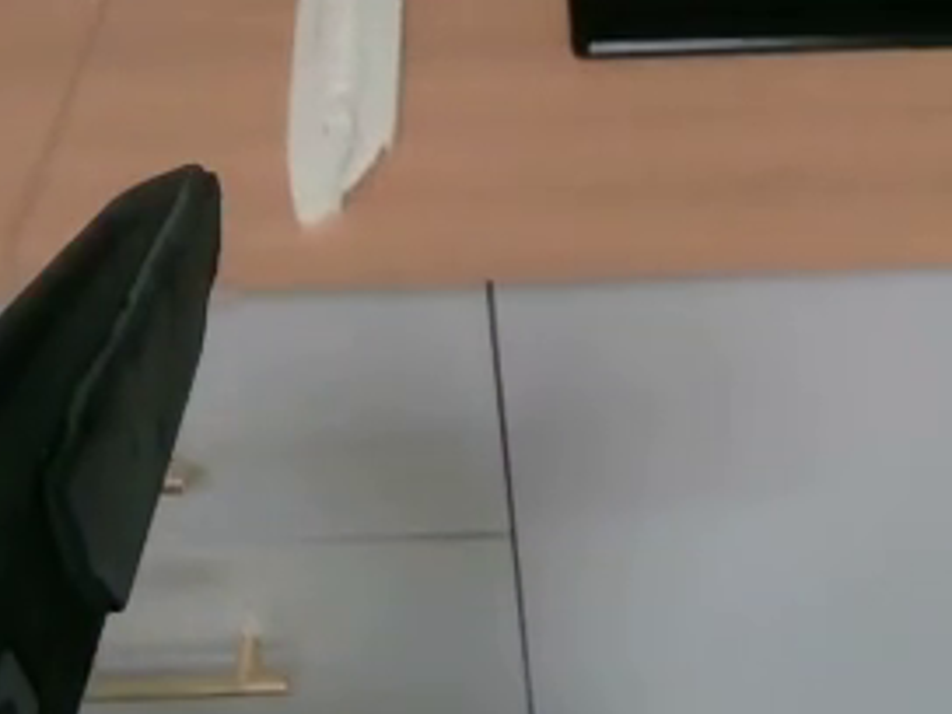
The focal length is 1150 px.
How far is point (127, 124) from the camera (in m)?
0.451
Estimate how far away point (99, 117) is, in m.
0.454
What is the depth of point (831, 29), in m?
0.491
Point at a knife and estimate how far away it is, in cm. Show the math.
Location: (344, 92)
Edges: (299, 2), (400, 14)
Size in pixels = sqrt((400 - 299)**2 + (14 - 2)**2) = 102 px
Actual size ~ 4.3 cm
Depth = focal length * actual size / size in pixels = 1150 * 4.3 / 102 = 48.5 cm
